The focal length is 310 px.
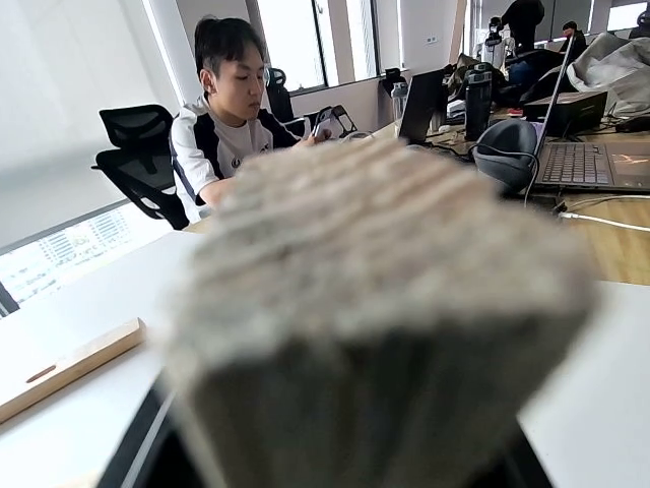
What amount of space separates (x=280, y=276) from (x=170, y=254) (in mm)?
645

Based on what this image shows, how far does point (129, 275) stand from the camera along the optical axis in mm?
583

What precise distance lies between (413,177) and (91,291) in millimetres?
652

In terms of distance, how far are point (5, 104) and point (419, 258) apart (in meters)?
1.866

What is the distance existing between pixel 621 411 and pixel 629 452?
3.2 cm

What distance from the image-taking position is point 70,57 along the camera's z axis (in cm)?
137.3

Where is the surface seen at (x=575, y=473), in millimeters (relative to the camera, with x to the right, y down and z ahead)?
(159, 134, 193)

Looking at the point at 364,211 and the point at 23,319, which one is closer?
the point at 364,211

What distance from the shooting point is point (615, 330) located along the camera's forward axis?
10.86 inches

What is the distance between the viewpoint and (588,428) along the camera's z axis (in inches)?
8.39

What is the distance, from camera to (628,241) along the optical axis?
398mm

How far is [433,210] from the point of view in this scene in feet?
0.226

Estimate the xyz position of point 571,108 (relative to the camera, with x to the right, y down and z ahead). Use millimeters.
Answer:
(695, -435, 866)

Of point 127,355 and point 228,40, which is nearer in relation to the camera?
point 127,355

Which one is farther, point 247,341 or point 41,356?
point 41,356

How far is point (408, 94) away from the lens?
0.816 meters

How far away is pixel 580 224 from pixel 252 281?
55.8 centimetres

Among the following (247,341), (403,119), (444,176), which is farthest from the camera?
(403,119)

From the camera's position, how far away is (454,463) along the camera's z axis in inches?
2.53

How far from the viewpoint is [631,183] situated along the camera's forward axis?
1.716 ft

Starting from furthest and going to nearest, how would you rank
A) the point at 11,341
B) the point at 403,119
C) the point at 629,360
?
1. the point at 403,119
2. the point at 11,341
3. the point at 629,360

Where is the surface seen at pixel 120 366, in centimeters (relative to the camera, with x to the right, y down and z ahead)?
(-24.1, 12.2, 36.3)

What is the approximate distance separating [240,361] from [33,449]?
385mm
